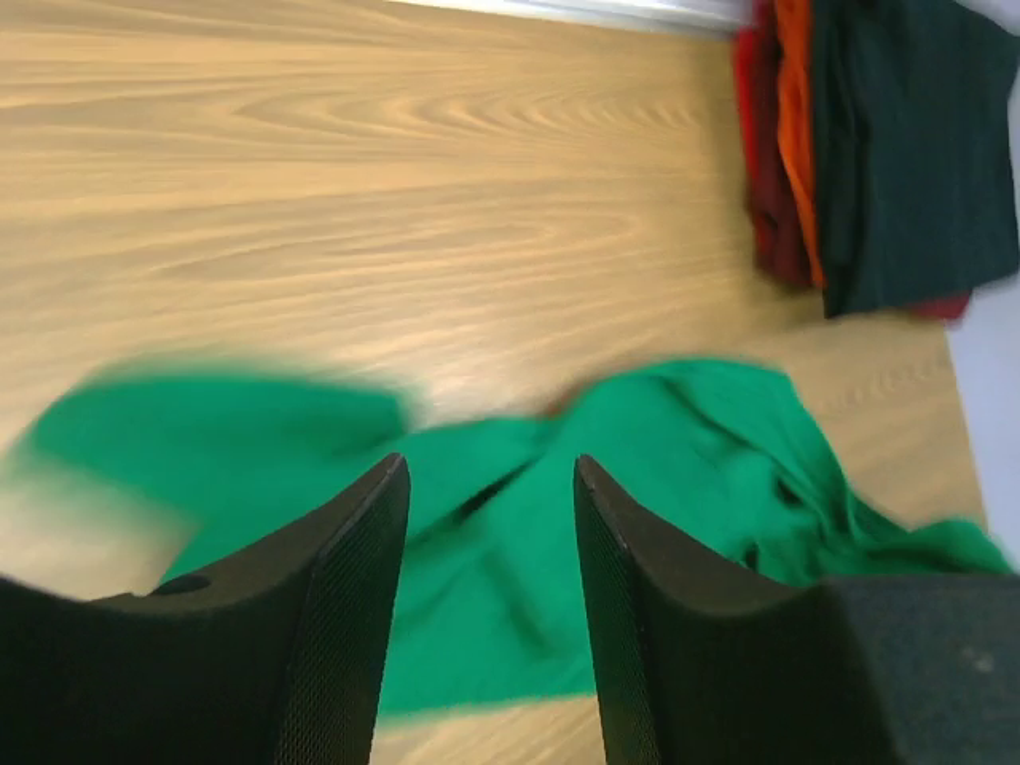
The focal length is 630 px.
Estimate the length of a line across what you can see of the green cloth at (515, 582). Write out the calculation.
Actual size ≈ 15.1 cm
Edge pixels: (513, 418), (517, 699)
Size in pixels = √((517 − 513)² + (699 − 418)²) = 281 px
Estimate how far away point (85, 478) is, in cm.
25.4
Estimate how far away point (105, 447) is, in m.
0.258
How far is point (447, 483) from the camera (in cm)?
31.3
